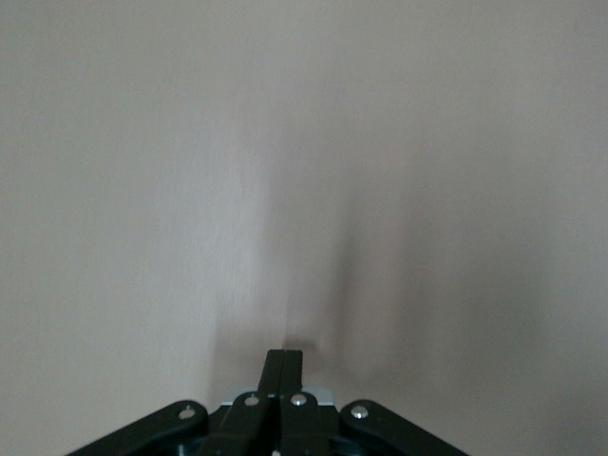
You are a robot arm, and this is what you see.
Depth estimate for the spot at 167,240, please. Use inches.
It's roughly 6.8 inches from the lens.
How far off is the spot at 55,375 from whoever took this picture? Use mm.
I'd estimate 173 millimeters.
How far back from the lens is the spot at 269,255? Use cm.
The camera is 17.2 centimeters from the spot at 269,255.
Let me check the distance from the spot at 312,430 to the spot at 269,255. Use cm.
They're about 8.8 centimeters apart.
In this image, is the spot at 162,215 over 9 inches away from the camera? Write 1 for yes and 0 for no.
0
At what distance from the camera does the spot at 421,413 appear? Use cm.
Maybe 16.5 centimeters.
